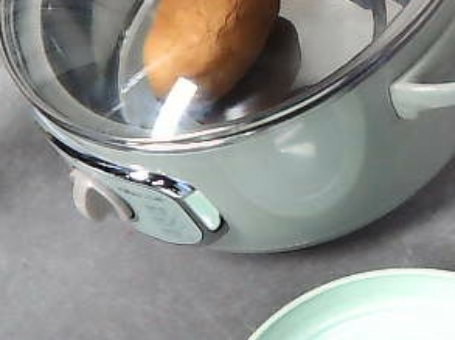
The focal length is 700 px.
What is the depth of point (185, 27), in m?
0.362
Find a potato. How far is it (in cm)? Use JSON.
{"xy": [219, 3], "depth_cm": 36.0}
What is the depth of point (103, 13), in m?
0.430
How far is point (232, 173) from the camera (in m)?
0.303
